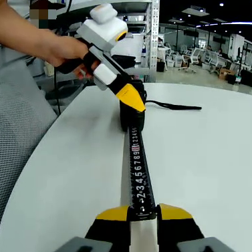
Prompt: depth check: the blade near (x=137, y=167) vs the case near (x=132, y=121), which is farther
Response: The case

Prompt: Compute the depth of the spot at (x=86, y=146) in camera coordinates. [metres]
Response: 0.245 m

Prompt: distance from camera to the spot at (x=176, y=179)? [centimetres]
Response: 17.6 cm

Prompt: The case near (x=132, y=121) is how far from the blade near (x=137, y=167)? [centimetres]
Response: 11.3 cm

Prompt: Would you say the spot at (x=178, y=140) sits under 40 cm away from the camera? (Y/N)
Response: Y

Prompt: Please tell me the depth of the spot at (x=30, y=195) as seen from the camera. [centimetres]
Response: 16.0 cm

